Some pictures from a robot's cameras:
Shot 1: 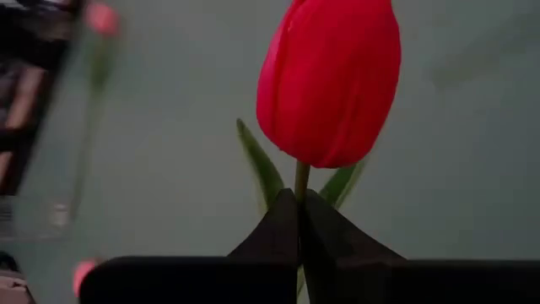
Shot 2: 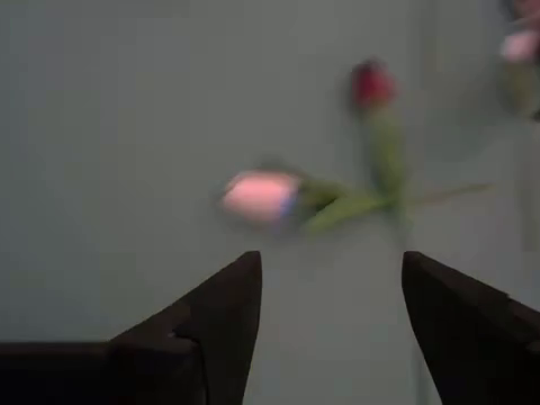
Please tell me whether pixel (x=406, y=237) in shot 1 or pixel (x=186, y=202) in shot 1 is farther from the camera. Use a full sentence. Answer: Out of pixel (x=406, y=237) in shot 1 and pixel (x=186, y=202) in shot 1, the one further from the camera is pixel (x=186, y=202) in shot 1.
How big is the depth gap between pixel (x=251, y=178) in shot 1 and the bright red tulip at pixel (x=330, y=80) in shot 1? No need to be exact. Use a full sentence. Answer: The depth gap between the bright red tulip at pixel (x=330, y=80) in shot 1 and the farther pixel (x=251, y=178) in shot 1 is 19 centimeters.
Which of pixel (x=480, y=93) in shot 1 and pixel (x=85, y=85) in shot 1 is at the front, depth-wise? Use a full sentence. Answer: Of pixel (x=480, y=93) in shot 1 and pixel (x=85, y=85) in shot 1, nearest the camera position is pixel (x=480, y=93) in shot 1.
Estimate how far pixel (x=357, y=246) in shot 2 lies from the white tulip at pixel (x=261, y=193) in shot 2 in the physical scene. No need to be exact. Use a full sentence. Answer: Measured point to point, the white tulip at pixel (x=261, y=193) in shot 2 and pixel (x=357, y=246) in shot 2 are 10 centimeters apart.
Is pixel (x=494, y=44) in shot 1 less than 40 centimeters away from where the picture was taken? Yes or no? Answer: yes
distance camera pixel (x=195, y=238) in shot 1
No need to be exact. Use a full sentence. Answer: The camera is separated from pixel (x=195, y=238) in shot 1 by 29 centimeters.
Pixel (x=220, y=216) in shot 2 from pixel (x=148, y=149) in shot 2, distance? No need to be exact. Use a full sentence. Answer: As the crow flies, pixel (x=220, y=216) in shot 2 to pixel (x=148, y=149) in shot 2 is 7 centimeters.
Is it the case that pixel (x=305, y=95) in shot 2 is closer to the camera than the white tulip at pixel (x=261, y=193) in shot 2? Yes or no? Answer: no
